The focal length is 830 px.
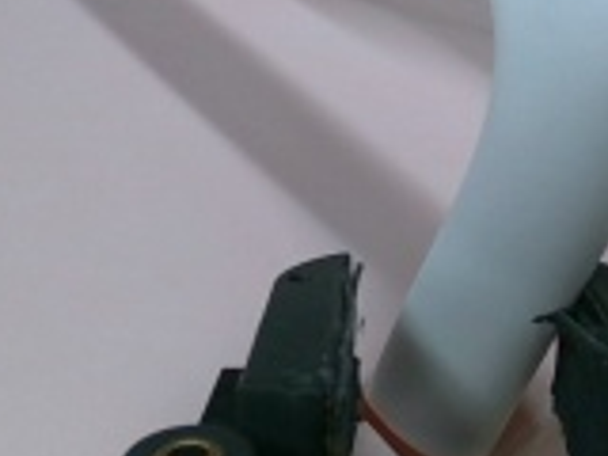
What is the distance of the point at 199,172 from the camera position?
0.167 metres

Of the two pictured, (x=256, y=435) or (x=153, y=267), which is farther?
(x=153, y=267)

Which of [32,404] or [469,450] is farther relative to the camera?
[32,404]

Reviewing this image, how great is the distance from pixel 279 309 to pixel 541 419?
4.8cm

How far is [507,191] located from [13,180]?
123 mm

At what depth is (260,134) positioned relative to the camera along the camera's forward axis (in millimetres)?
169

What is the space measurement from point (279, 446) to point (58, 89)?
0.135m

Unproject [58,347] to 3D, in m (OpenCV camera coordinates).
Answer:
(-0.040, 0.020, 0.141)

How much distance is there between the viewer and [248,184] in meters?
0.163

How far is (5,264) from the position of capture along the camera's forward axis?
0.161 meters

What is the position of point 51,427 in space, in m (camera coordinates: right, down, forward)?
(-0.038, 0.030, 0.128)

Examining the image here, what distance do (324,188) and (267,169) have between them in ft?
0.045

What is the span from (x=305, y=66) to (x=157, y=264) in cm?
5.5

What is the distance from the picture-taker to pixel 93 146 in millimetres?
177

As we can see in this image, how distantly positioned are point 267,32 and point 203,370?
8.7 centimetres

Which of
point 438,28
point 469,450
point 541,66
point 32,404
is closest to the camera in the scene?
point 541,66

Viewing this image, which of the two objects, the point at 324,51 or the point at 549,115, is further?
the point at 324,51

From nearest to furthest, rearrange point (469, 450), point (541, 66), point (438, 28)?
point (541, 66)
point (469, 450)
point (438, 28)

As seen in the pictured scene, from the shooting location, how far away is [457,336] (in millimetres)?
93

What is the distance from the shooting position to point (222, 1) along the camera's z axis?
19.4cm

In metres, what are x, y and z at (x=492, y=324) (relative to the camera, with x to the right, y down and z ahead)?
(0.021, 0.011, 0.091)

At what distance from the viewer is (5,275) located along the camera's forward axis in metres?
0.159

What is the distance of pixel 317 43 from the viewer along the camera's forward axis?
180 mm
